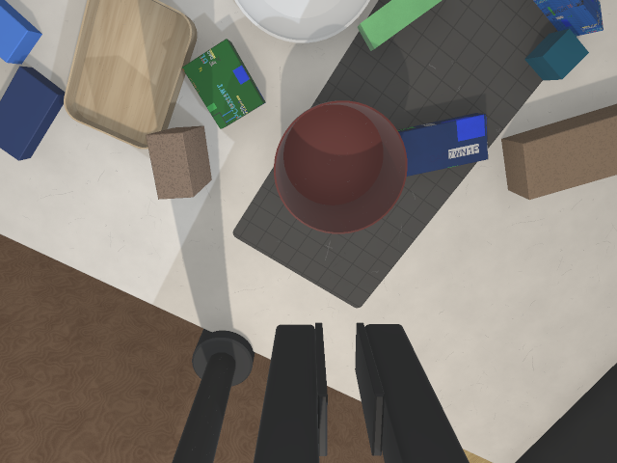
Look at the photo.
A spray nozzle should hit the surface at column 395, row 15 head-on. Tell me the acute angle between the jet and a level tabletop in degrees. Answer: around 90°
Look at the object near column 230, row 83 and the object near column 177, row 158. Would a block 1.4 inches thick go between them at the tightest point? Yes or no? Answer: no
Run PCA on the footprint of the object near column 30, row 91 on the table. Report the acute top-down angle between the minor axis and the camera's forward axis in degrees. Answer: around 50°
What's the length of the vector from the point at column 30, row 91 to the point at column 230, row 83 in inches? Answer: around 9.0 inches
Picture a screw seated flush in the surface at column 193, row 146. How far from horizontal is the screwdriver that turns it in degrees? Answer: around 0°
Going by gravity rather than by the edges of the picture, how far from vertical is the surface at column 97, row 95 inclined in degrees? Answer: around 90°
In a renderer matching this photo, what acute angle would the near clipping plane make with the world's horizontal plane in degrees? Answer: around 20°
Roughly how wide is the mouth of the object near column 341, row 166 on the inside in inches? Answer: around 5.3 inches
